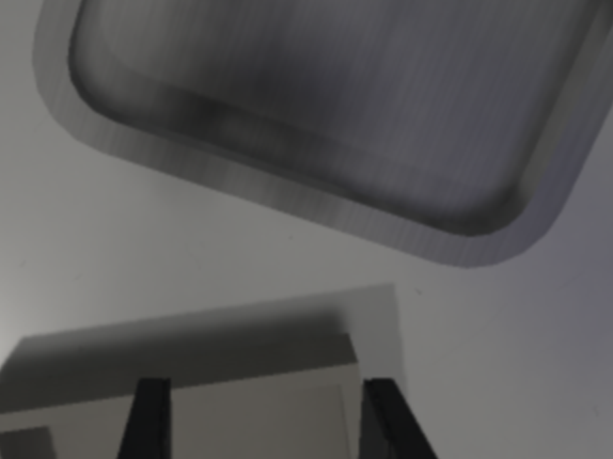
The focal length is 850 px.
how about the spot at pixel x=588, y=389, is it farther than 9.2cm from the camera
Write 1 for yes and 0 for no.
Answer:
1
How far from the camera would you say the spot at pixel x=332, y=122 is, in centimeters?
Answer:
Looks like 19.3cm.
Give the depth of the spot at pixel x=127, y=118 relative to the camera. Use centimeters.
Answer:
18.5cm from the camera.
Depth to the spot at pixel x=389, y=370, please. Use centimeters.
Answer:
About 21.8cm.
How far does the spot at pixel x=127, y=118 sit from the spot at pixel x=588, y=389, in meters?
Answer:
~0.133m
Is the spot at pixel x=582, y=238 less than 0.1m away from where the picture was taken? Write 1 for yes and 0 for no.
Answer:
0
